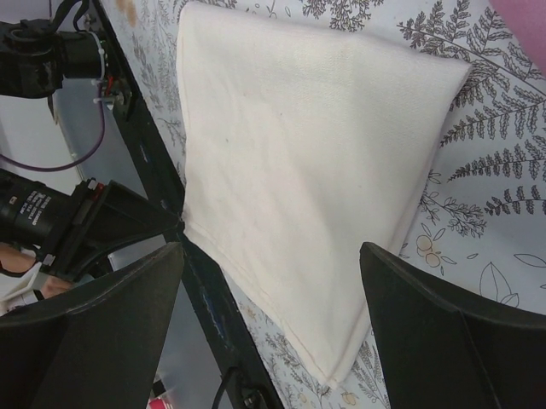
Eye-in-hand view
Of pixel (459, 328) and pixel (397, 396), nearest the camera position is pixel (459, 328).
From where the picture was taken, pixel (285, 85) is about 22.6 centimetres away.
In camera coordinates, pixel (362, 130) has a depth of 18.8 centimetres.
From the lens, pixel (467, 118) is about 15.7 centimetres away.
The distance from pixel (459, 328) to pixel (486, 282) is 12.1 centimetres.
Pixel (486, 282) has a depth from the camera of 16.8 centimetres.
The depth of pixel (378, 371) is 23.9 centimetres.
